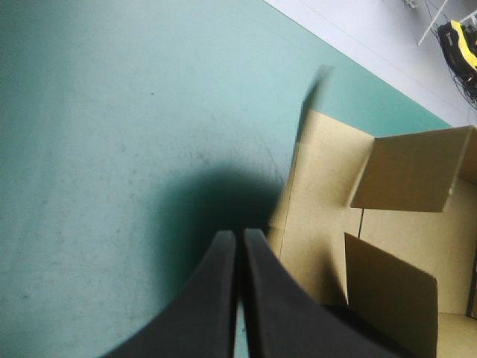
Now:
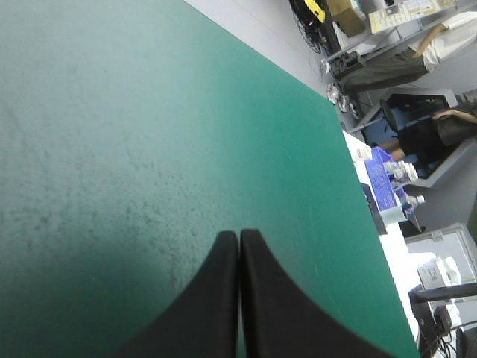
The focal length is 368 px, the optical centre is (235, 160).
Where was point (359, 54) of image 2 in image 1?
out of view
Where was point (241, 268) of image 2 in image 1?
on the gripper
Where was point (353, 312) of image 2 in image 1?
out of view
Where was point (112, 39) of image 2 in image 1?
[321, 104]
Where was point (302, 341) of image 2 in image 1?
on the gripper
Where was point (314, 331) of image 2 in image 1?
on the gripper
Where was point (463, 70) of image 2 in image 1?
out of view
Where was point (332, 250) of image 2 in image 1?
out of view
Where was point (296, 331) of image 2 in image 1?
on the gripper
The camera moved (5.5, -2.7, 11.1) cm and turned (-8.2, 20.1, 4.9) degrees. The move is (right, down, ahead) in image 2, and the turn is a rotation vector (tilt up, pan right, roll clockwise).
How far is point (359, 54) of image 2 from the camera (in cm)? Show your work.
Match in image 1: out of view, so can't triangulate
Depth by eye ≈ 433.9 cm
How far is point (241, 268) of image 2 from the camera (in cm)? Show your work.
Match in image 1: it moves with the camera, so can't triangulate
Depth by eye ≈ 9.9 cm
